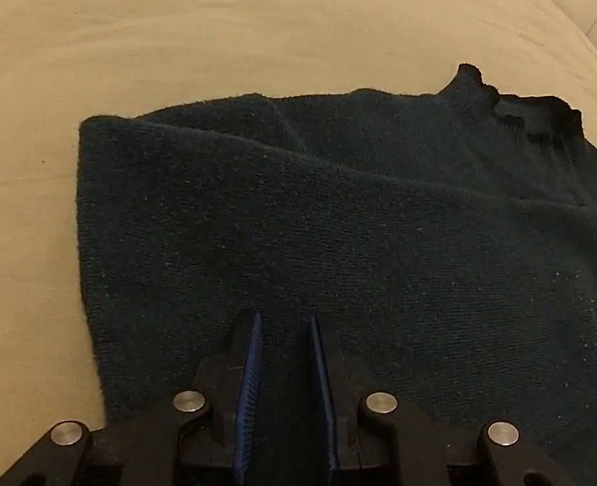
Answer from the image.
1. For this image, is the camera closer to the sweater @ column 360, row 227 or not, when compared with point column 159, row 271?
No.
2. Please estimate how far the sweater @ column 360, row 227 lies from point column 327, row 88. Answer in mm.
Approximately 91 mm.
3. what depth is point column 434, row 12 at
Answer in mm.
Approximately 346 mm.
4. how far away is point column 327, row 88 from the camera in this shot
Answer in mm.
Approximately 206 mm.
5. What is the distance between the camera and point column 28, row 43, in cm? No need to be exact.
Approximately 16 cm.
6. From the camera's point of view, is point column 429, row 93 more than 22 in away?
No.
